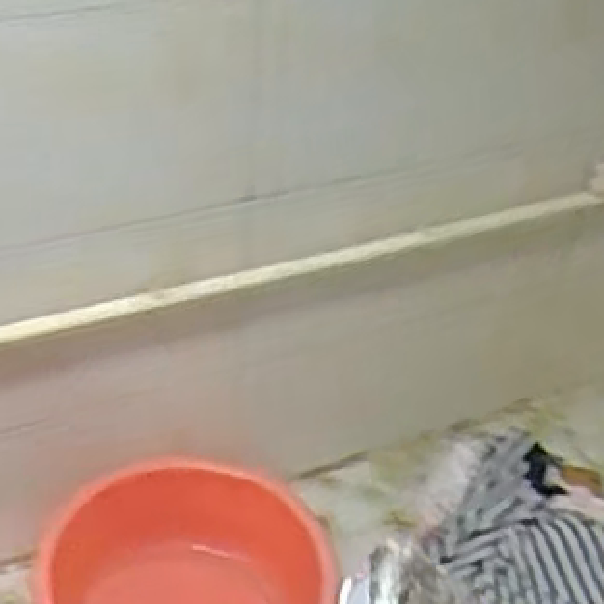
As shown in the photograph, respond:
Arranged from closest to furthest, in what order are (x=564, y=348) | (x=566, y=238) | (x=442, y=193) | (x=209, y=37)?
(x=209, y=37)
(x=442, y=193)
(x=566, y=238)
(x=564, y=348)

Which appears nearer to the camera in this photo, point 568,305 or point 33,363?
point 33,363

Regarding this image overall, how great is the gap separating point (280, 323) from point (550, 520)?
48.7 cm

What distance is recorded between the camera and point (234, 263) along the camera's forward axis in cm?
149.2

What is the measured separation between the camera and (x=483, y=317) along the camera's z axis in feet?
6.21

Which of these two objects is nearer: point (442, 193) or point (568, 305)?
point (442, 193)

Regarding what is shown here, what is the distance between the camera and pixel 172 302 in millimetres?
1483

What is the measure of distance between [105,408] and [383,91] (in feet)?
1.98

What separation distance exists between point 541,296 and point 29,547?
0.95 meters

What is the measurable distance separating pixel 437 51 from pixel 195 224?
418 mm

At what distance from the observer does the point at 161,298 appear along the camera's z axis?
1456mm

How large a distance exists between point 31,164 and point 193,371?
47.7 centimetres

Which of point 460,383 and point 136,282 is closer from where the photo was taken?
point 136,282

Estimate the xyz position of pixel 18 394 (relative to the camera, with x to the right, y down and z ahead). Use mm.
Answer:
(-386, 126, 1464)

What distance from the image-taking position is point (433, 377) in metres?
1.95

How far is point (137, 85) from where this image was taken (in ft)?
4.33

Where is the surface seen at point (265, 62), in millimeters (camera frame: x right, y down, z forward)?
(-48, -311, 1402)

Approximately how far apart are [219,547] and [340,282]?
44.6 centimetres

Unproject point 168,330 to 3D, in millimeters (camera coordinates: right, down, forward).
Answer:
(-193, 42, 1569)

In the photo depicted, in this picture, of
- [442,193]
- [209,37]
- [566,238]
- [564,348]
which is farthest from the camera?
[564,348]

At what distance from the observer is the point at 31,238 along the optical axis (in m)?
1.36

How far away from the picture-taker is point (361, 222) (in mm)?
1547

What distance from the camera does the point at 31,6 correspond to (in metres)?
1.16
